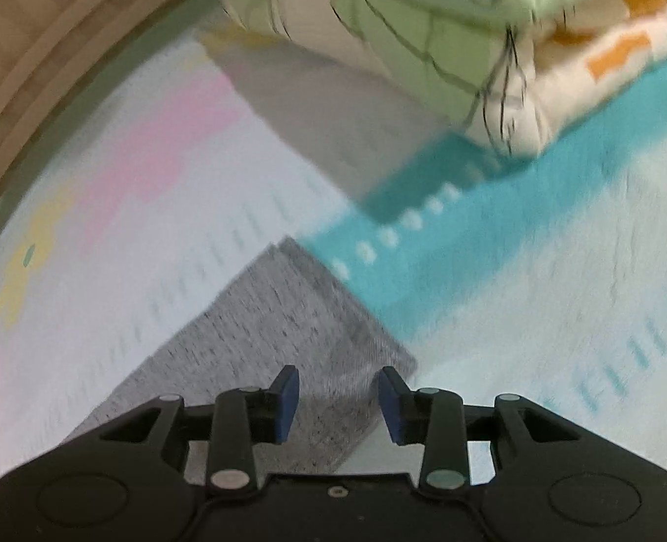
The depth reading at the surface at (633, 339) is 14.4 cm.
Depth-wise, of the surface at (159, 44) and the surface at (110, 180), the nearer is the surface at (110, 180).
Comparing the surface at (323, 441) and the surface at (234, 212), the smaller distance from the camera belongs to the surface at (323, 441).
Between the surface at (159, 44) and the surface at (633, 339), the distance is 100.2 cm.
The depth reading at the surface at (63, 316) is 34.3 cm.
